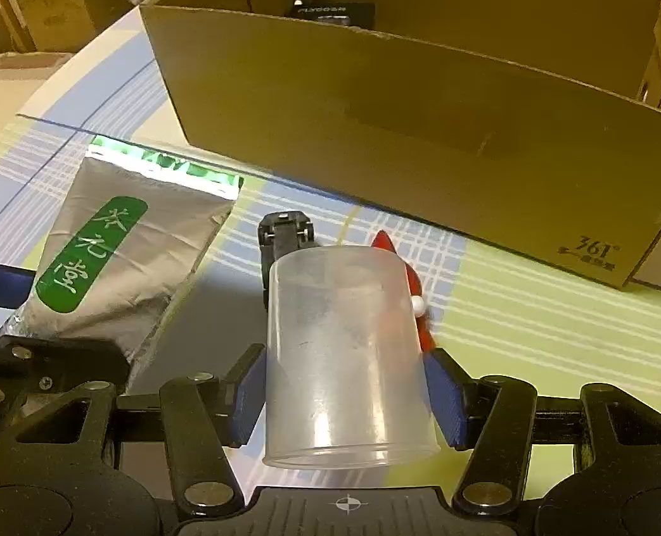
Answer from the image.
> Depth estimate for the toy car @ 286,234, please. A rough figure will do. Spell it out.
twenty-seven centimetres
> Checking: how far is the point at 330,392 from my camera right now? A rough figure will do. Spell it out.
twelve centimetres
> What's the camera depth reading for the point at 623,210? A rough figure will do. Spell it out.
twenty-one centimetres
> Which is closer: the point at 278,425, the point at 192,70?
the point at 278,425
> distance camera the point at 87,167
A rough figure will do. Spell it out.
nineteen centimetres
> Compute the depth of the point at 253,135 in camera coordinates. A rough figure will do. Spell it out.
thirty-one centimetres
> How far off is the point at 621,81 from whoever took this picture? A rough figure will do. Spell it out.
thirty-three centimetres
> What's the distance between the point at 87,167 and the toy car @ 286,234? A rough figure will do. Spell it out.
twelve centimetres
